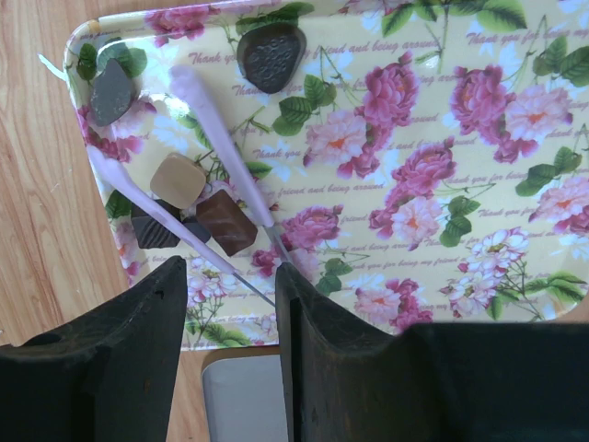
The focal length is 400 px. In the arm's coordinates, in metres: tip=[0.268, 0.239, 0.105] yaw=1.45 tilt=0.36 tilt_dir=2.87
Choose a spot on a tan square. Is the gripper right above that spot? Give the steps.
Tan square: pixel (177, 183)
Where the gripper would land: (227, 176)
Error right in the picture: about -0.028 m
Error up in the picture: about -0.001 m
Picture right, in the arm's axes = (cos(yaw), sin(yaw)) = (cos(1.45), sin(1.45)) = (0.121, 0.993)
Picture up, in the arm's axes = (-sin(yaw), cos(yaw)) = (-0.993, 0.121)
Move = error right * picture right + error up * picture up = -0.028 * (0.121, 0.993) + (-0.001) * (-0.993, 0.121) = (-0.002, -0.028) m
New position = tip + move = (0.268, 0.239) + (-0.002, -0.028) = (0.266, 0.211) m
Length of the move = sqrt((-0.002)^2 + (-0.028)^2) = 0.028 m
Lined up (within 0.02 m)? 0.028 >= 0.02, so no
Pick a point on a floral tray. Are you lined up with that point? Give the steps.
Floral tray: pixel (443, 163)
Where the gripper would land: (227, 176)
Error right in the picture: about 0.121 m
Error up in the picture: about 0.006 m
Picture right, in the arm's axes = (cos(yaw), sin(yaw)) = (cos(1.45), sin(1.45)) = (0.121, 0.993)
Picture up, in the arm's axes = (-sin(yaw), cos(yaw)) = (-0.993, 0.121)
Move = error right * picture right + error up * picture up = 0.121 * (0.121, 0.993) + 0.006 * (-0.993, 0.121) = (0.009, 0.121) m
New position = tip + move = (0.268, 0.239) + (0.009, 0.121) = (0.277, 0.360) m
Length of the move = sqrt(0.009^2 + 0.121^2) = 0.121 m
Lined up (within 0.02 m)? 0.121 >= 0.02, so no
